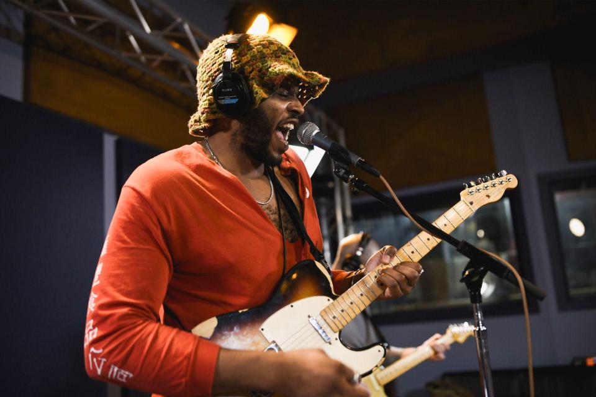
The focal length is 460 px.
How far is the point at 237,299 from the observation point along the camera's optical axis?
147cm

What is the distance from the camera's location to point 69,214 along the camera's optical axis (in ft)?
10.6

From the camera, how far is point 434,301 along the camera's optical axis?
5.48 m

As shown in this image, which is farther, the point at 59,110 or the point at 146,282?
the point at 59,110

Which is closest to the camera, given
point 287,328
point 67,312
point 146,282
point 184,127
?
point 146,282

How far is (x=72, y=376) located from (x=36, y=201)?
1181 millimetres

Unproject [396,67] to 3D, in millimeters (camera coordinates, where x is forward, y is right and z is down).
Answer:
(4953, 1062, -1417)

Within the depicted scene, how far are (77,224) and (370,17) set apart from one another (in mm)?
3697

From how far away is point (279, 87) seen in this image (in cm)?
166

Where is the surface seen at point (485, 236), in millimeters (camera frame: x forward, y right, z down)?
(5332, 2175, 436)

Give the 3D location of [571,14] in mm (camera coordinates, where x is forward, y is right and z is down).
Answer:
(4285, 2554, -1719)

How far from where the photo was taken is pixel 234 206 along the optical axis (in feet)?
4.95

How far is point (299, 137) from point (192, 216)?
509 millimetres

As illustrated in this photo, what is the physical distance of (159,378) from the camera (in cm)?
107

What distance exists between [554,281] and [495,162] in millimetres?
1421

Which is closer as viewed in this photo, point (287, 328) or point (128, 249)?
point (128, 249)

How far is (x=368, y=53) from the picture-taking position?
5023 millimetres

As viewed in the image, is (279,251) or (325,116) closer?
(279,251)

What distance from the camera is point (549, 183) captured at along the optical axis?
5070 mm

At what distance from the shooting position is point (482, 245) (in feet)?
17.5

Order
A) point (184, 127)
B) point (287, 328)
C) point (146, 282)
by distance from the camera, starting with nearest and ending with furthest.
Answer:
point (146, 282) < point (287, 328) < point (184, 127)

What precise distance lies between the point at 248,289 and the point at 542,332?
4.49 m

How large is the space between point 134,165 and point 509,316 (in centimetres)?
419
